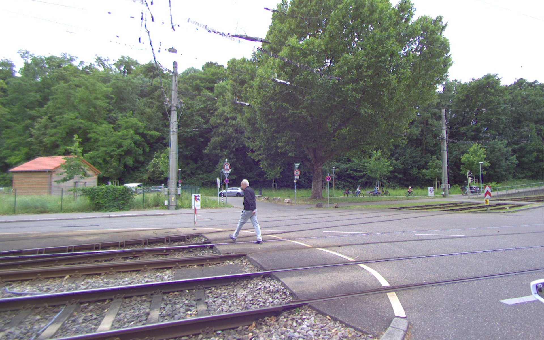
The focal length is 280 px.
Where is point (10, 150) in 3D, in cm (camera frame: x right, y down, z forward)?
(-4971, -386, 5261)

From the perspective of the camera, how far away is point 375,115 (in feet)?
87.0

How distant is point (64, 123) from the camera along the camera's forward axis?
157 ft

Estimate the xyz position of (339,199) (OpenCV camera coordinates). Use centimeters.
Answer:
(661, 272, 2837)

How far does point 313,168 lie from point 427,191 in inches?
654

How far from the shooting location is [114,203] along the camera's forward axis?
19.8 m

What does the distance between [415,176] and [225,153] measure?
33785mm

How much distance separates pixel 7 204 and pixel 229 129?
100 ft

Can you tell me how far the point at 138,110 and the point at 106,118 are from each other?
7395 mm

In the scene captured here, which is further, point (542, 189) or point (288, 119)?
point (542, 189)

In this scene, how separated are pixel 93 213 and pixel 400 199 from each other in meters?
27.2

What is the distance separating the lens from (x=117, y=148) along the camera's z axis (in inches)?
1894

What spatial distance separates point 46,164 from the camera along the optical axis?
30.1 metres

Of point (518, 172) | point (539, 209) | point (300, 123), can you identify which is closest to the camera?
point (539, 209)

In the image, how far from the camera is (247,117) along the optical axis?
32458 mm

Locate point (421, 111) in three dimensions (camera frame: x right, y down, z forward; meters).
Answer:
(24.85, -9.75, 47.04)

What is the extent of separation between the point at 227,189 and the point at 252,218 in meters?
34.8

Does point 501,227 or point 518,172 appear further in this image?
point 518,172

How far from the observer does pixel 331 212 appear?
622 inches

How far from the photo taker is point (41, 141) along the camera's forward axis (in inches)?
1920

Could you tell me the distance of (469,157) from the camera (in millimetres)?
41763

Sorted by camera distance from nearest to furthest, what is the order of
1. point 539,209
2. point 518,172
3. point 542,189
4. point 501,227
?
1. point 501,227
2. point 539,209
3. point 542,189
4. point 518,172

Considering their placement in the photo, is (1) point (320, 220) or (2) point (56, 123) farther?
(2) point (56, 123)
